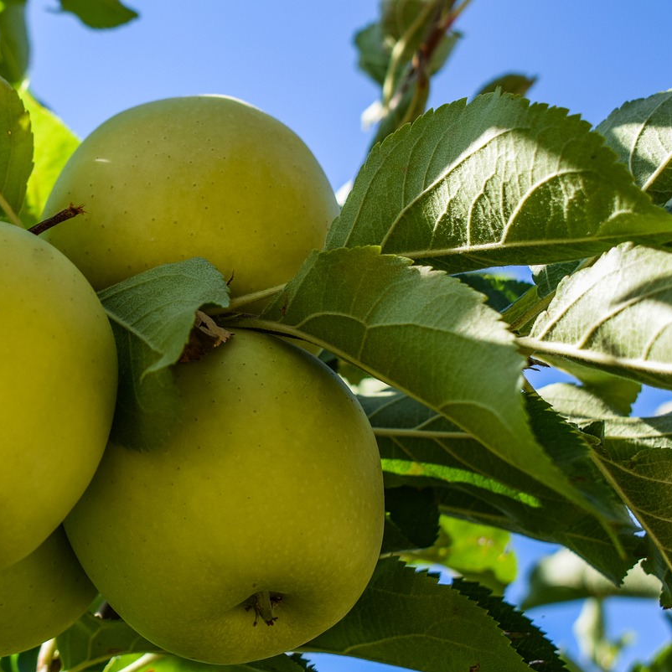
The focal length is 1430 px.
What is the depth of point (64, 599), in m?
0.37
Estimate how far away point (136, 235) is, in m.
0.36
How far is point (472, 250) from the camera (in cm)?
32.6
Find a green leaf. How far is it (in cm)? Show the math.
Position in the image: (416, 344)
Edge pixels: (302, 267), (570, 489)
Size in pixels = sqrt((570 - 302)**2 + (489 - 267)**2) = 348 px
Actual size ~ 7.3 cm
Depth = focal length * actual size / size in pixels = 1430 * 7.3 / 348 = 30.0 cm
